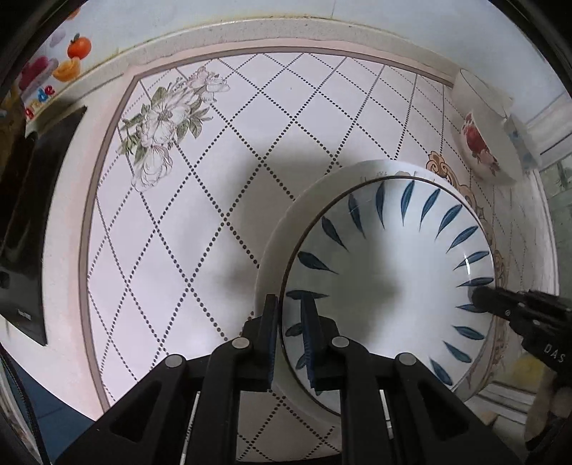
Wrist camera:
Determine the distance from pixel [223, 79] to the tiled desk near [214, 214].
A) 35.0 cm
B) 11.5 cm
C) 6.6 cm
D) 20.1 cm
D) 20.1 cm
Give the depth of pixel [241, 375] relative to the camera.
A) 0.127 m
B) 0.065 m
B) 0.065 m
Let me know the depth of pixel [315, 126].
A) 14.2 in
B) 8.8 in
B) 8.8 in
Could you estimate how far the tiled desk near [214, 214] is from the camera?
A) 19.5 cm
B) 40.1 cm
A) 19.5 cm
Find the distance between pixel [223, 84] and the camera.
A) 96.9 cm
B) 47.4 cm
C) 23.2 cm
C) 23.2 cm
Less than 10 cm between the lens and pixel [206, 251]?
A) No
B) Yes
A) No
